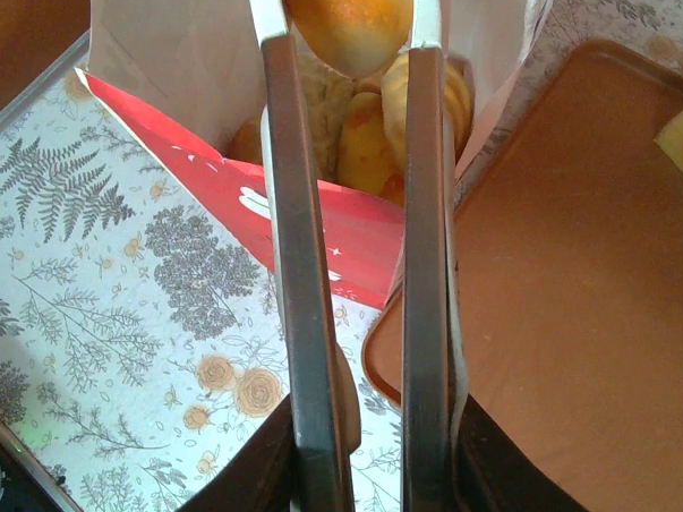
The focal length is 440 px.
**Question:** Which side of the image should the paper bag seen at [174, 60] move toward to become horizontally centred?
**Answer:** right

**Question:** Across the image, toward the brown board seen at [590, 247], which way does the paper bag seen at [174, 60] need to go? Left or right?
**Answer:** right

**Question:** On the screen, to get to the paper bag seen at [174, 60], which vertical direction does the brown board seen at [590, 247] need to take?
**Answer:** up

